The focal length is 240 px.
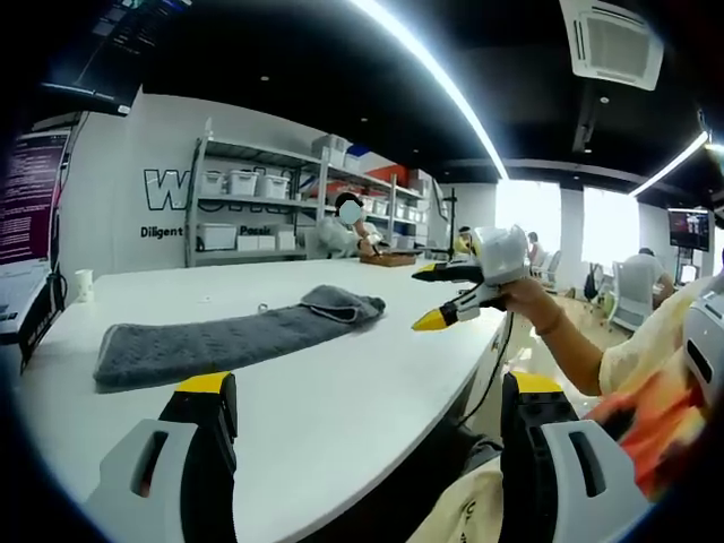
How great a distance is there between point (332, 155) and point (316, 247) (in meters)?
1.649

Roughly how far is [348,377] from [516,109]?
12.583ft

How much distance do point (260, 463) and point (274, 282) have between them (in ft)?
2.417

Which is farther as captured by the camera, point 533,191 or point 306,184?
point 533,191

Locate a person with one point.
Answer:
[345, 232]

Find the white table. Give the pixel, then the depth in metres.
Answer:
(373, 373), 0.310 metres

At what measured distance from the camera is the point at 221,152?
200.7 centimetres

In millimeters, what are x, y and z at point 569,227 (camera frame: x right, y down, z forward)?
(4721, -997, 4017)

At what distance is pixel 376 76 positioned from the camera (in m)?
2.106

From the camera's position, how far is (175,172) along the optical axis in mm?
1834

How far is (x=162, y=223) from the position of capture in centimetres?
182.8

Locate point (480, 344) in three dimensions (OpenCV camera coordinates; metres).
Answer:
(0.217, 0.141, 0.407)

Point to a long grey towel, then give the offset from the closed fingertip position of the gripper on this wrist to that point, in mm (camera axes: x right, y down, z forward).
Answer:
[226, 339], offset (-225, 62, 208)

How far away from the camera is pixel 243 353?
30.3 cm

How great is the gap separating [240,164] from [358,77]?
1741mm

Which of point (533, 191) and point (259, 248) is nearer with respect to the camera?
point (259, 248)

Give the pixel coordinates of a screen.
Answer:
[28,192]

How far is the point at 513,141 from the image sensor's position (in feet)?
11.046

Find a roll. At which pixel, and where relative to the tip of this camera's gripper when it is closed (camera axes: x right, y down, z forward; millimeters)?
(345,302), offset (-42, 18, 387)

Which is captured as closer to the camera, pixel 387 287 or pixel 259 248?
pixel 387 287

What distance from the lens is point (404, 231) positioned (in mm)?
4868

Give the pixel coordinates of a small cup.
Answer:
(85, 283)

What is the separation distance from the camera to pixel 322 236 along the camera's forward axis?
1.830 metres
